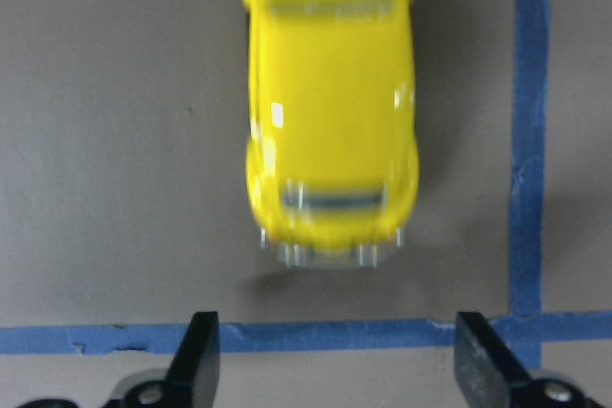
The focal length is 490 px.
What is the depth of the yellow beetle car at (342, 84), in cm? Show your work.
Physical size ≈ 4.2 cm
Edges: (249, 84), (414, 84)
Size in pixels = 414 - 249 = 165 px
Distance = focal length * physical size / size in pixels = 490 * 4.2 / 165 = 12.5 cm
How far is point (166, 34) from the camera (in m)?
0.151
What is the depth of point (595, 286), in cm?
15.9
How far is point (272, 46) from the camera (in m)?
0.121
